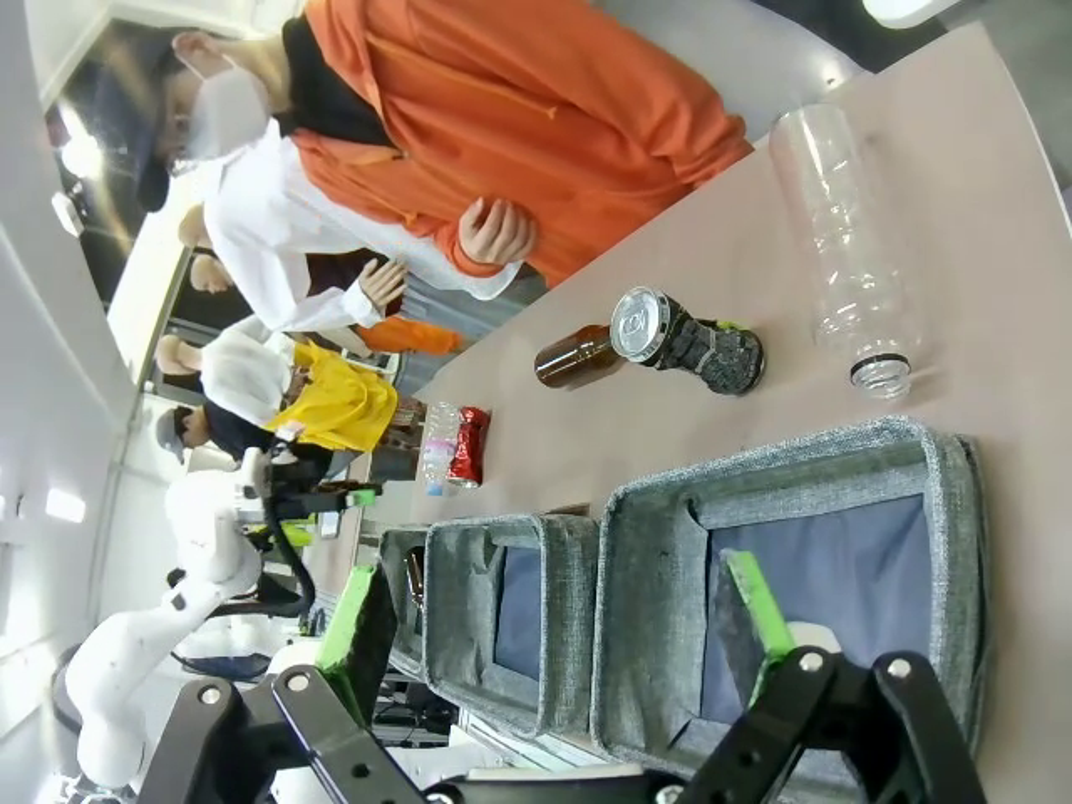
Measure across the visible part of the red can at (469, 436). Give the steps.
Physical size ~ 12.7 cm
Endpoints: (464, 485), (473, 407)
Size in pixels = sqrt((473 - 464)**2 + (485 - 407)**2) = 79 px
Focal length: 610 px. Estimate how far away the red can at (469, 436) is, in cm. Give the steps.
Distance = focal length * physical size / size in pixels = 610 * 12.7 / 79 = 98.1 cm
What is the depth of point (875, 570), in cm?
34.5
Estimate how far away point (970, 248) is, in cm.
32.9
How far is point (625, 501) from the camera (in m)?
0.482
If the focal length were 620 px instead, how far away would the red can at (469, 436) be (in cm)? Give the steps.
Distance = focal length * physical size / size in pixels = 620 * 12.7 / 79 = 99.7 cm
